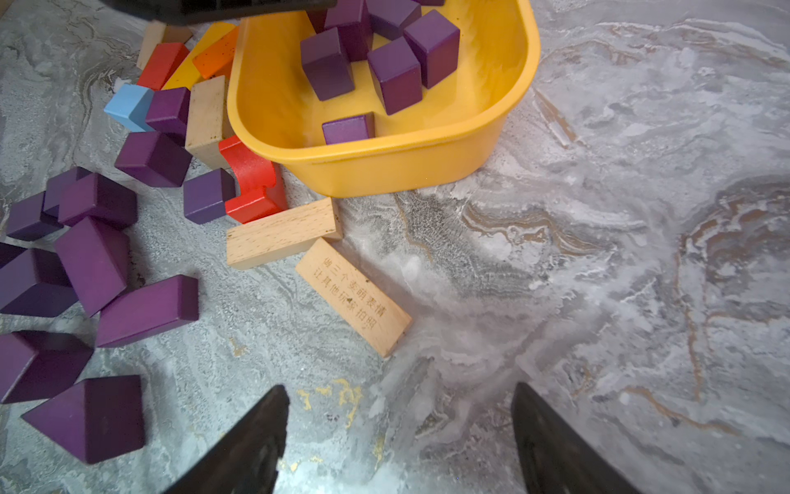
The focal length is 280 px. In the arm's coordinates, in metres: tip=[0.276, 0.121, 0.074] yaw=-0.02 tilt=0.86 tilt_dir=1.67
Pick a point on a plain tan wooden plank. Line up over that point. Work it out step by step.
Plain tan wooden plank: pixel (284, 234)
Going straight down, the gripper lands at: (413, 387)
Offset right in the picture ≈ -0.081 m
Offset up in the picture ≈ 0.083 m
Picture right, in the arm's axes = (cos(yaw), sin(yaw)) = (cos(-0.02), sin(-0.02)) = (1.000, -0.020)
Picture up, in the arm's axes = (-sin(yaw), cos(yaw)) = (0.020, 1.000)
Move = offset right × picture right + offset up × picture up = -0.081 × (1.000, -0.020) + 0.083 × (0.020, 1.000) = (-0.079, 0.085) m
Target = tip + move = (0.276, 0.121) + (-0.079, 0.085) = (0.197, 0.206) m
Length of the move = √((-0.079)² + 0.085²) = 0.116 m
Already lined up (within 0.02 m)? 0.116 ≥ 0.02, so no
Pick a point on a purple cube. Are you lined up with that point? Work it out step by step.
Purple cube: pixel (432, 35)
Going straight down, the gripper lands at: (413, 387)
Offset right in the picture ≈ 0.021 m
Offset up in the picture ≈ 0.205 m
Picture right, in the arm's axes = (cos(yaw), sin(yaw)) = (cos(-0.02), sin(-0.02)) = (1.000, -0.020)
Picture up, in the arm's axes = (-sin(yaw), cos(yaw)) = (0.020, 1.000)
Move = offset right × picture right + offset up × picture up = 0.021 × (1.000, -0.020) + 0.205 × (0.020, 1.000) = (0.025, 0.205) m
Target = tip + move = (0.276, 0.121) + (0.025, 0.205) = (0.301, 0.326) m
Length of the move = √(0.025² + 0.205²) = 0.207 m
Lined up (within 0.02 m)? 0.207 ≥ 0.02, so no
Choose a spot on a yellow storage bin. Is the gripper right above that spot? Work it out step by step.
Yellow storage bin: pixel (434, 143)
Going straight down, the gripper lands at: (413, 387)
Offset right in the picture ≈ 0.017 m
Offset up in the picture ≈ 0.097 m
Picture right, in the arm's axes = (cos(yaw), sin(yaw)) = (cos(-0.02), sin(-0.02)) = (1.000, -0.020)
Picture up, in the arm's axes = (-sin(yaw), cos(yaw)) = (0.020, 1.000)
Move = offset right × picture right + offset up × picture up = 0.017 × (1.000, -0.020) + 0.097 × (0.020, 1.000) = (0.019, 0.097) m
Target = tip + move = (0.276, 0.121) + (0.019, 0.097) = (0.295, 0.218) m
Length of the move = √(0.019² + 0.097²) = 0.099 m
Lined up (within 0.02 m)? 0.099 ≥ 0.02, so no
